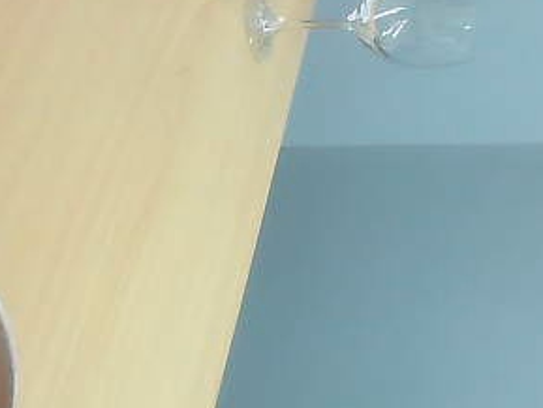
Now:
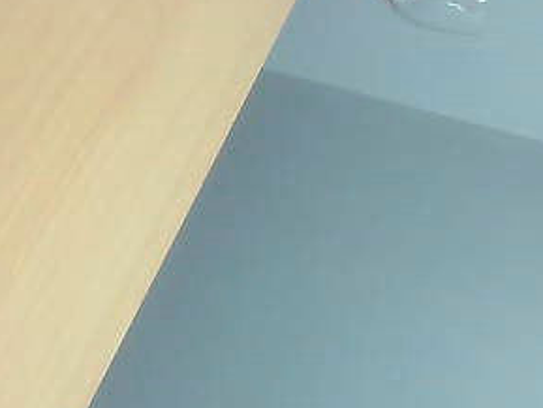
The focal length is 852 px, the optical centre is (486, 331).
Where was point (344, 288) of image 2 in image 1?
[418, 334]
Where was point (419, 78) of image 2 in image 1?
[441, 114]
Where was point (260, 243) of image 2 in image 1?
[329, 311]
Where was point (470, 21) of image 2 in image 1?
[461, 49]
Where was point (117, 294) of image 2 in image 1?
[191, 392]
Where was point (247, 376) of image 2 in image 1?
out of view
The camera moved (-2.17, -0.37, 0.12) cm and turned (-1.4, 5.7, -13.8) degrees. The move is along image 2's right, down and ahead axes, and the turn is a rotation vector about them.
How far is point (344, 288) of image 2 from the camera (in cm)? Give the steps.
In image 1: (418, 334)
Lens distortion: small
With the camera's turn undone = (418, 334) rotated by (1.4, -5.7, 13.8) degrees = (336, 286)
Disparity in x = 336 − 344 = -8 px, too small to triangulate
Estimated depth ≈ 206.3 cm
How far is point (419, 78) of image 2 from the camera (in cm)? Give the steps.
In image 1: (441, 114)
Lens distortion: small
With the camera's turn undone = (441, 114) rotated by (1.4, -5.7, 13.8) degrees = (412, 75)
Disparity in x = 412 − 419 = -7 px, too small to triangulate
Estimated depth ≈ 235.8 cm
